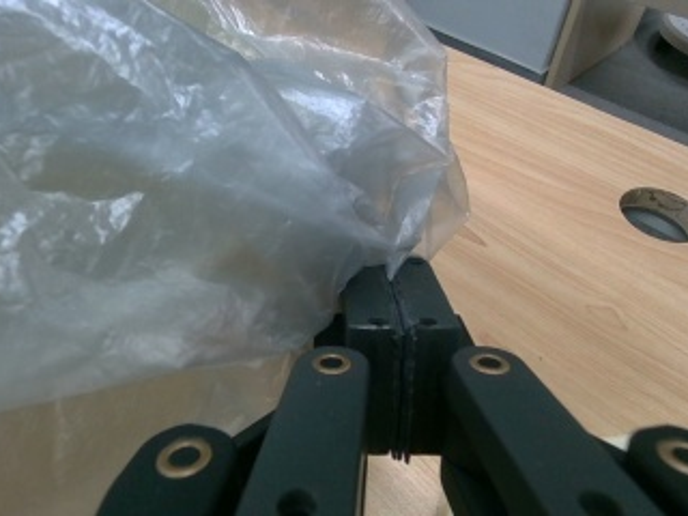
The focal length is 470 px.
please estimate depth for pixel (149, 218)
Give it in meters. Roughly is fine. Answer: about 0.09m
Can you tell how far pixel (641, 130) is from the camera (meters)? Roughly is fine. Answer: about 0.35m
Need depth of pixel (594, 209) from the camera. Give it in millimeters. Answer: about 296mm
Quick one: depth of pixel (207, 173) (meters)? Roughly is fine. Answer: about 0.09m
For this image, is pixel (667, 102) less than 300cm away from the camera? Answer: yes
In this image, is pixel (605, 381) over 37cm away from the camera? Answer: no
